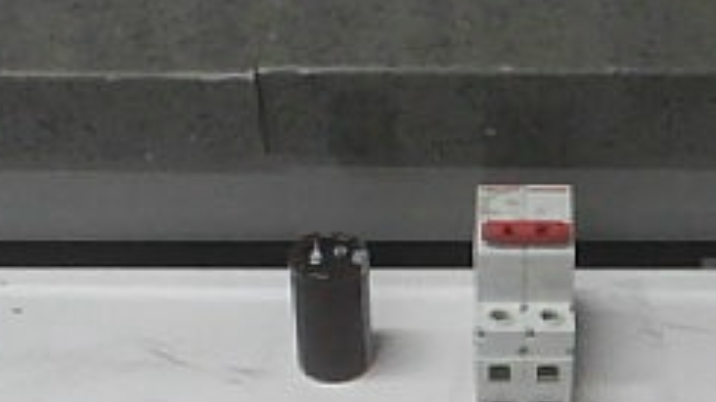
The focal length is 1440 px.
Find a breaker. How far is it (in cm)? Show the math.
Pixel: (526, 221)
Opposite edges: (476, 302), (573, 302)
Span in pixels = 573 - 476 = 97 px
Real span ≈ 3.5 cm
Distance = focal length * real span / span in pixels = 1440 * 3.5 / 97 = 52.0 cm
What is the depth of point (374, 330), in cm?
57.9
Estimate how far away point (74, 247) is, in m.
0.623
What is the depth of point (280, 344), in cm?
57.4
